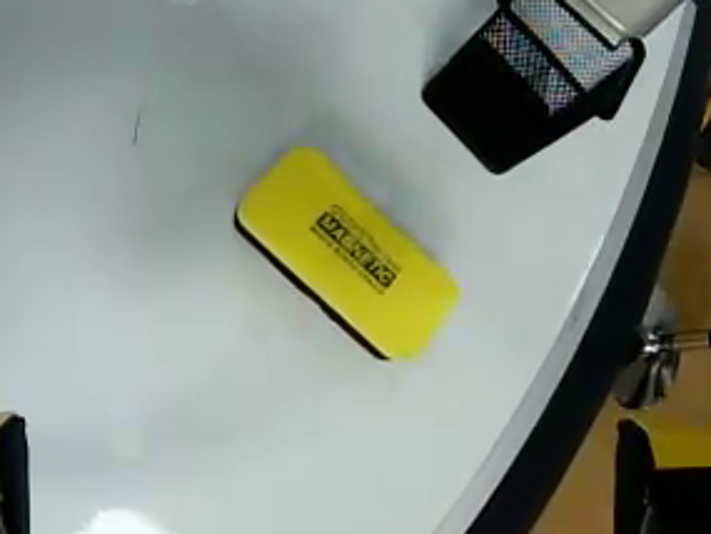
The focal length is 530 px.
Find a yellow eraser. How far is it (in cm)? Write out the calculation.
Pixel: (305, 218)
Edges: (265, 176), (430, 335)
Size in the image = √((430 - 265)² + (335 - 176)²) = 229 px
Real size ≈ 10.9 cm
Depth = focal length · real size / size in the image = 530 · 10.9 / 229 = 25.2 cm
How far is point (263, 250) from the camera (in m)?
0.258
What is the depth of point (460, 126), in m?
0.305
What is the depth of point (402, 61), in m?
0.315
